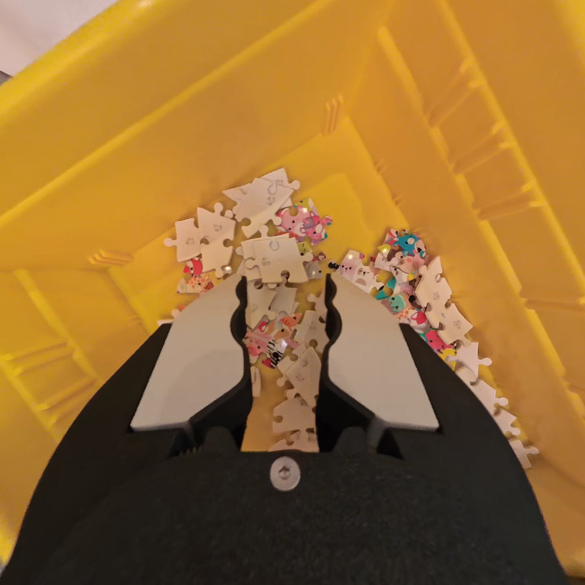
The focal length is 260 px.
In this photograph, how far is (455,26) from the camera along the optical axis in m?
0.085

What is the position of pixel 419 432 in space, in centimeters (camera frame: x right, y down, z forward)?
(3.0, 3.3, 6.0)

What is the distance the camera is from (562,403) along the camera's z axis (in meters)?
0.131

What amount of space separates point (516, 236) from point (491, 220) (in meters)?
0.011

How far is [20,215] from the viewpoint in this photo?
0.310 feet

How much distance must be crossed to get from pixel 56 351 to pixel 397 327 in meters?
0.147

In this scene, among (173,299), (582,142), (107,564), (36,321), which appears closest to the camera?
(107,564)

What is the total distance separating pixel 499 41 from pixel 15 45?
0.253 m

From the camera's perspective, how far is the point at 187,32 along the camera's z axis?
72 millimetres

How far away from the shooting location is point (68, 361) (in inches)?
4.61

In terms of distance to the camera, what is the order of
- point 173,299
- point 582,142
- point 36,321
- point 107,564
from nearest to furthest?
1. point 107,564
2. point 582,142
3. point 36,321
4. point 173,299

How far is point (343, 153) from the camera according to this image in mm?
161

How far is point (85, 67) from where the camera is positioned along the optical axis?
0.067m

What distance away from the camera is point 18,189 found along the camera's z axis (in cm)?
8.6

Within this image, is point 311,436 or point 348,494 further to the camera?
point 311,436

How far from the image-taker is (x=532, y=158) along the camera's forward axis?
0.284 feet

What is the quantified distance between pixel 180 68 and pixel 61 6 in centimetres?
16.1

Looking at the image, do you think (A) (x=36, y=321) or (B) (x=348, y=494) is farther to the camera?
(A) (x=36, y=321)

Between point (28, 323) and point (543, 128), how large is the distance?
204mm

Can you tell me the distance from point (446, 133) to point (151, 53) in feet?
0.359

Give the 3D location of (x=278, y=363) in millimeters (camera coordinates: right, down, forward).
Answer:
(-9, 47, 166)

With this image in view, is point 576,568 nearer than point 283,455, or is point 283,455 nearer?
point 283,455

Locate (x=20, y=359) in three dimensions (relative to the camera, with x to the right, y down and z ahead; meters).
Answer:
(-0.109, 0.027, 0.101)
